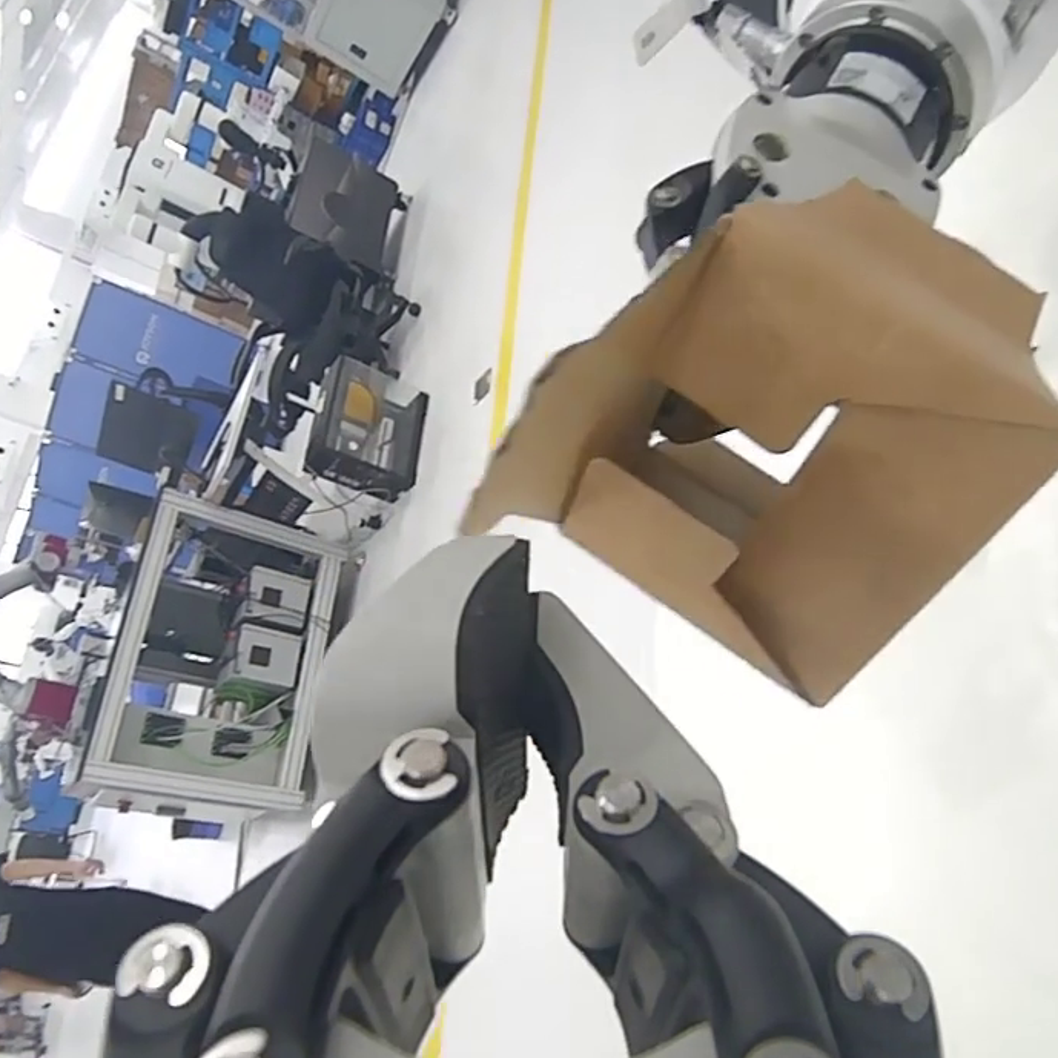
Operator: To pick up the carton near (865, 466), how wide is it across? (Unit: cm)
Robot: 9.3
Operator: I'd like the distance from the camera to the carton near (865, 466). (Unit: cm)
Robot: 16.0
